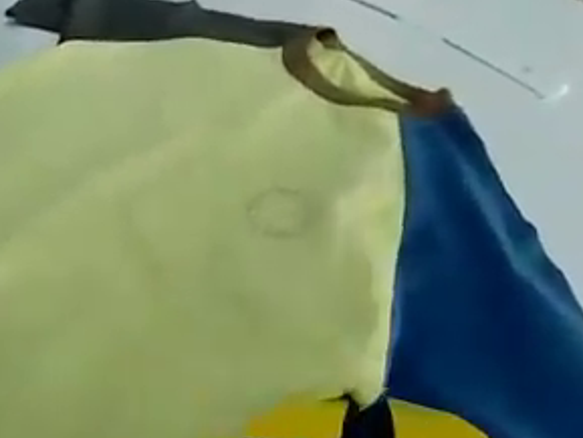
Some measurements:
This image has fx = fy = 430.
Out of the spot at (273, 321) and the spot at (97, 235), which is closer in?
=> the spot at (273, 321)
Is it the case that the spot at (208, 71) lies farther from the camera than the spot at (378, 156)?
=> yes
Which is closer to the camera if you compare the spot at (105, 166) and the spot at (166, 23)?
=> the spot at (105, 166)
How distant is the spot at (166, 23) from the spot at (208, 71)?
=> 103 mm
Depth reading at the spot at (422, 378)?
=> 139 mm
